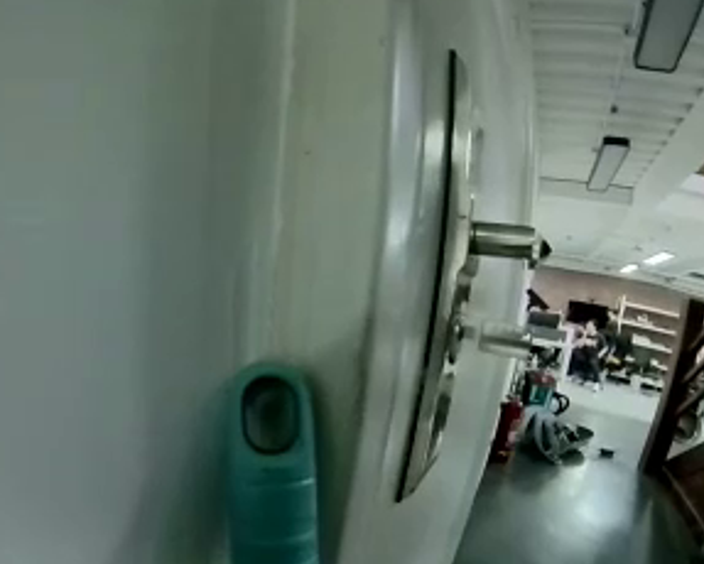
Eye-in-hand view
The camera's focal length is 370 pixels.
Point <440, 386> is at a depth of 26.8 cm.
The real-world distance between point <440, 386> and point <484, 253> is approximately 10.0 cm.
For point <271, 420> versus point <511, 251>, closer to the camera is point <271, 420>.
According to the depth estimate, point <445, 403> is 27.4 cm from the camera.
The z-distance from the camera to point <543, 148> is 359.7 cm.
